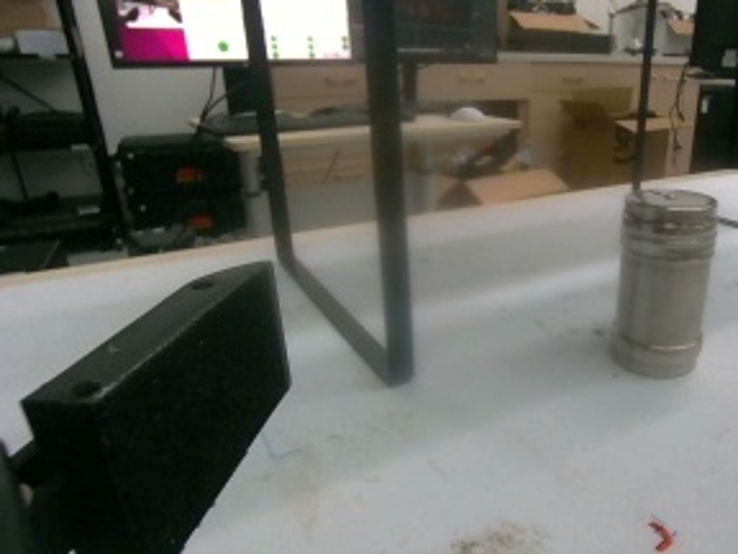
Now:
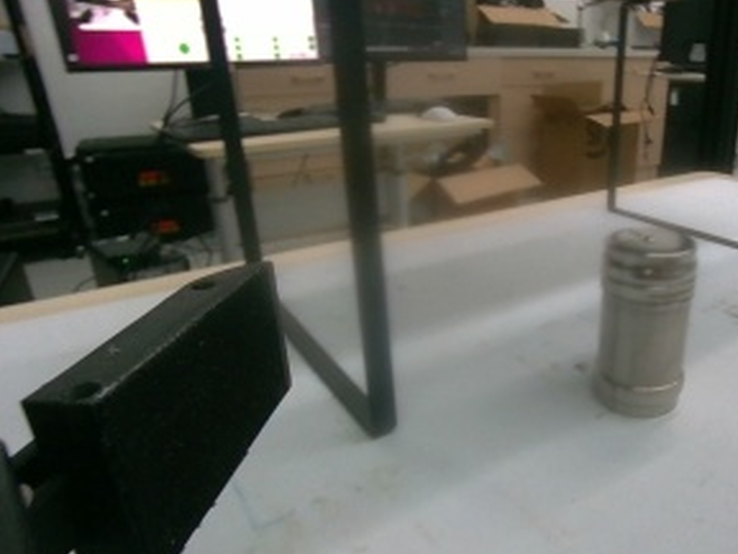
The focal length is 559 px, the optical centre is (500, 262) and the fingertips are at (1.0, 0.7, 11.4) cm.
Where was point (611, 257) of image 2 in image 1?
[630, 213]
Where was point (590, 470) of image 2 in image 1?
[605, 421]
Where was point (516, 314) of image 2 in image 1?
[536, 286]
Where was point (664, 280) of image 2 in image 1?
[684, 235]
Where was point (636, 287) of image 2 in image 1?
[655, 242]
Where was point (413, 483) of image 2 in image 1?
[428, 426]
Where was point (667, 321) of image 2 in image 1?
[686, 279]
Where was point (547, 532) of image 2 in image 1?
[558, 473]
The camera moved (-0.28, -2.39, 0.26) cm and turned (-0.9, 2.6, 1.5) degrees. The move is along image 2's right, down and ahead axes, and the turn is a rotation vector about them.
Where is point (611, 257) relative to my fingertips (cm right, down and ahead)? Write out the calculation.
In image 1: (630, 213)
Lens distortion: small
Without the rotation = (630, 213) rotated by (0.9, -2.6, -1.5) degrees = (602, 202)
Parallax in y = 202 - 257 = -55 px
Pixels from centre = 202 - 262 = -60 px
Depth = (focal length * move down - pixels from centre * move ahead) / parallax = (559 * (-2.39) - (-60) * 0.26) / (-55) = (-1336.01 - (-15.6)) / (-55) = -1320.41 / (-55) = 24.0 cm
Right of the camera = (x - centre x) * depth / focal length = (611 - 500) * 24.0 / 559 = 4.8 cm
Down from the camera = (y - centre y) * depth / focal length = (257 - 262) * 24.0 / 559 = -0.2 cm
From the fingertips = (right, down, depth) - fingertips = (4.8, -0.2, 24.0) - (1.0, 0.7, 11.4) = (3.8, -0.9, 12.6) cm
If I closed now, would that point be between the fingertips? no
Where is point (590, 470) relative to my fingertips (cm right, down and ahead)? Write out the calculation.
In image 1: (605, 421)
Lens distortion: small
Without the rotation = (605, 421) rotated by (0.9, -2.6, -1.5) degrees = (583, 408)
Parallax in y = 408 - 470 = -62 px
Pixels from centre = 408 - 262 = 146 px
Depth = (focal length * move down - pixels from centre * move ahead) / parallax = (559 * (-2.39) - 146 * 0.26) / (-62) = (-1336.01 - 37.96) / (-62) = -1373.97 / (-62) = 22.2 cm
Right of the camera = (x - centre x) * depth / focal length = (590 - 500) * 22.2 / 559 = 3.6 cm
Down from the camera = (y - centre y) * depth / focal length = (470 - 262) * 22.2 / 559 = 8.3 cm
From the fingertips = (right, down, depth) - fingertips = (3.6, 8.3, 22.2) - (1.0, 0.7, 11.4) = (2.6, 7.6, 10.8) cm
If I closed now, would that point be between the fingertips? no
